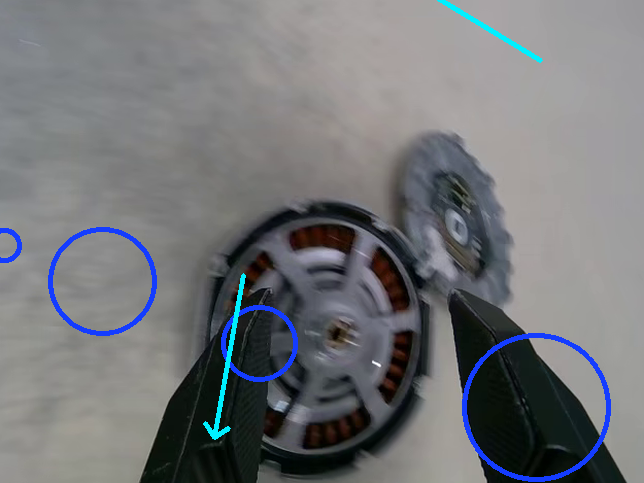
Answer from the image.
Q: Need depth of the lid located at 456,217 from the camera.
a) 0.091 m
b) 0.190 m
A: b
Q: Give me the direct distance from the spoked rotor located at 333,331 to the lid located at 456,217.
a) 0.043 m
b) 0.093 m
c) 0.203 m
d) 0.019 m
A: b
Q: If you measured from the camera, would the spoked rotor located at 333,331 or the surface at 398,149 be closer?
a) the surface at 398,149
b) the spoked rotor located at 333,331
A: b
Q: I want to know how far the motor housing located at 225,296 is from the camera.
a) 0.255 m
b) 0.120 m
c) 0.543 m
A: b
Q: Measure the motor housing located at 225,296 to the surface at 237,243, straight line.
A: 0.017 m
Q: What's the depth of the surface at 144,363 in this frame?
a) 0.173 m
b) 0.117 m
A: b
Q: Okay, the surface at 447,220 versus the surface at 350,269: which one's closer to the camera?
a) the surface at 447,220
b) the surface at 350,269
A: b
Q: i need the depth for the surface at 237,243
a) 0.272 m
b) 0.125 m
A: b
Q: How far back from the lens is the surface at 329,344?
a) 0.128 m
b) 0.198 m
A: a
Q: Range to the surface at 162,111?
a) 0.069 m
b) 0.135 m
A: b
